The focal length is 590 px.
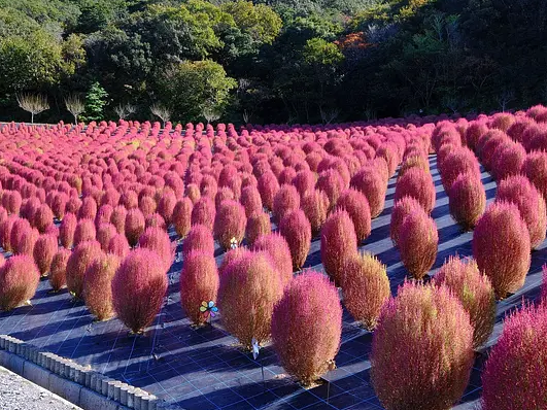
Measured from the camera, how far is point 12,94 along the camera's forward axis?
48946 millimetres

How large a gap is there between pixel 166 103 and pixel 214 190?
33.7 meters

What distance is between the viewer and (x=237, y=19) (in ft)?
178

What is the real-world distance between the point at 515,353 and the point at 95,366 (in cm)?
502

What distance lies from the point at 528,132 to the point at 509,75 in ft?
79.3

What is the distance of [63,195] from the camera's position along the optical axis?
49.9 ft

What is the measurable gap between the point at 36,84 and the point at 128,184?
38.1 m

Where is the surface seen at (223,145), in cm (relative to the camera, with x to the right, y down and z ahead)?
(-206, -241, 2377)

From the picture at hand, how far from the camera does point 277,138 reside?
24539 mm

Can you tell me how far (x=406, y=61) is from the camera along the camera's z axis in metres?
38.4

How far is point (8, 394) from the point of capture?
6.39m

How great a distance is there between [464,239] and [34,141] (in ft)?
80.6

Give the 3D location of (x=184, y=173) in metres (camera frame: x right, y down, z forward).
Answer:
(-2.78, -0.99, 18.28)

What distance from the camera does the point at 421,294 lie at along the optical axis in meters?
4.54

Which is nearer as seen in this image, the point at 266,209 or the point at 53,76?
the point at 266,209

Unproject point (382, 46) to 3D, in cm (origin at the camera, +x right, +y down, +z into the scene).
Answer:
(760, -1104, 4112)

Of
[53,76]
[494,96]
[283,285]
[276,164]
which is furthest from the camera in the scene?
[53,76]

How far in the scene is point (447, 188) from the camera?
1099cm

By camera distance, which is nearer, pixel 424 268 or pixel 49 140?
pixel 424 268

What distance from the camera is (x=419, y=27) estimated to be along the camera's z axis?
41519 mm

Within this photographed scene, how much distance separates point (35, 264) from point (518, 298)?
7.58 metres

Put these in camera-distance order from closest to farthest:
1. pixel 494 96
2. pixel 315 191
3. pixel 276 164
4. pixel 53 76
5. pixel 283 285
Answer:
pixel 283 285 → pixel 315 191 → pixel 276 164 → pixel 494 96 → pixel 53 76

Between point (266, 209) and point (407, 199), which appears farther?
point (266, 209)
